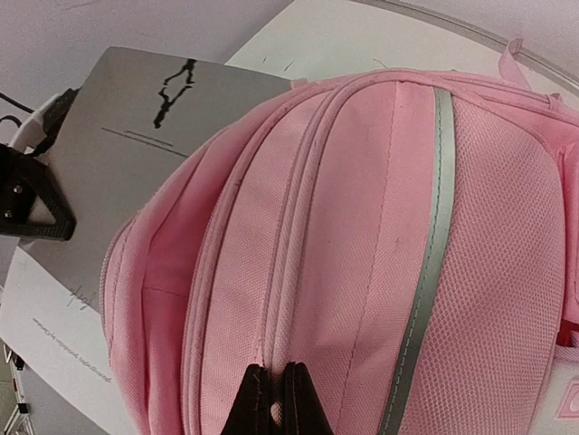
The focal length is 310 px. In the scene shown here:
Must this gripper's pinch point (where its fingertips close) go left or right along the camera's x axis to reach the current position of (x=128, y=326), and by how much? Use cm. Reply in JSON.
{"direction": "left", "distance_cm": 7.3}

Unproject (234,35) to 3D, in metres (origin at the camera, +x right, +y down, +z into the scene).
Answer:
(-0.096, -0.363, 0.546)

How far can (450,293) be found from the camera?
0.367ft

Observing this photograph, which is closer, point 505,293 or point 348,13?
point 505,293

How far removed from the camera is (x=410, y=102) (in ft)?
0.46

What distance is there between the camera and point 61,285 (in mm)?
184

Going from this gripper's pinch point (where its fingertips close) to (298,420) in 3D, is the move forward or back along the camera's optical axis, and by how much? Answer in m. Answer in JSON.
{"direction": "back", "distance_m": 0.032}

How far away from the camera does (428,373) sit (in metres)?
0.10

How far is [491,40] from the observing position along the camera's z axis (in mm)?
330

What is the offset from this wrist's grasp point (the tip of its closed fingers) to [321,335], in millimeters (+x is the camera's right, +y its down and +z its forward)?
(12, -8, 15)

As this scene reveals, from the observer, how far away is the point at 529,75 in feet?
0.93

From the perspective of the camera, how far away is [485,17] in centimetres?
32.8

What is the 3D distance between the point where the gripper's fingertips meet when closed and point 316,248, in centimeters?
4.6

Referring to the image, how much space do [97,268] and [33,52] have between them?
437 mm

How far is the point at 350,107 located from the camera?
0.432ft

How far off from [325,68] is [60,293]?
44.0 centimetres

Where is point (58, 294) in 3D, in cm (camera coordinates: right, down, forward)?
(-16.4, 5.5, 18.3)

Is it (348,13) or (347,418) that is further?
(348,13)

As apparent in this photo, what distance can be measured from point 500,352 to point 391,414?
0.174 ft

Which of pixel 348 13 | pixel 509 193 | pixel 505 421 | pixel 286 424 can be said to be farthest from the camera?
pixel 348 13

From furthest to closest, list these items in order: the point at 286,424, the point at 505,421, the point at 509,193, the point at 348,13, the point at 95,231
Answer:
the point at 348,13
the point at 95,231
the point at 509,193
the point at 505,421
the point at 286,424

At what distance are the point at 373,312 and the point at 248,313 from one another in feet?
0.16

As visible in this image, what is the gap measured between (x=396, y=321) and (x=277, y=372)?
0.179ft

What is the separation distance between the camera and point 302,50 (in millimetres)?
473

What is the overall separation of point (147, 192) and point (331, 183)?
0.13 meters

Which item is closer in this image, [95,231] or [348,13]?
[95,231]

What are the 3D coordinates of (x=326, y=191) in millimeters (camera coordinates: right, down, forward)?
(16, -10, 118)
